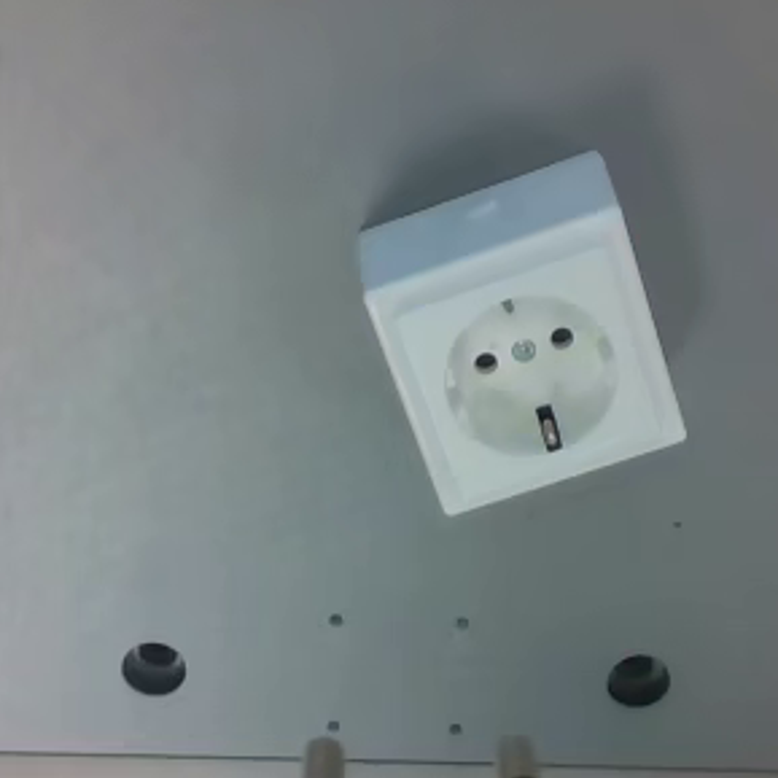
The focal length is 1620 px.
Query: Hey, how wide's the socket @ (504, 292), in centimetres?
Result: Around 6.0 cm across.
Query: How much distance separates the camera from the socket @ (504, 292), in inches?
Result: That's 14.3 in.
